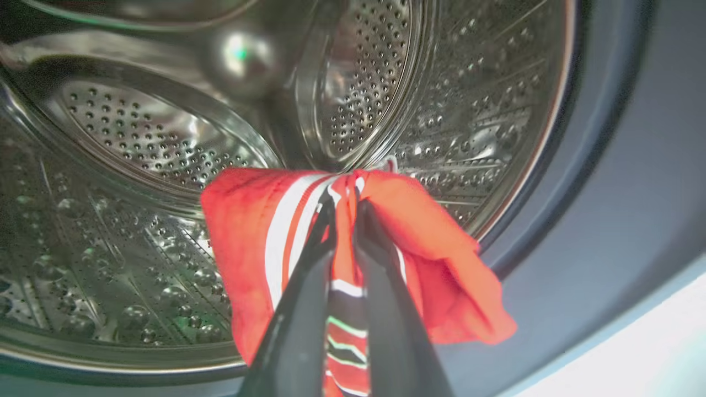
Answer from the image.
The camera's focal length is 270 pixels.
Let me check the distance from point (605, 19) to point (627, 99).
A. 3.4 inches
B. 1.6 inches
C. 2.3 inches
D. 5.0 inches
=> B. 1.6 inches
How far off is point (55, 351) from point (630, 378)?
A. 7.8 inches
B. 14.6 inches
=> B. 14.6 inches
Quick one: depth of point (651, 214)?
A. 1.1 inches
B. 4.7 inches
C. 2.2 inches
D. 9.9 inches
=> B. 4.7 inches
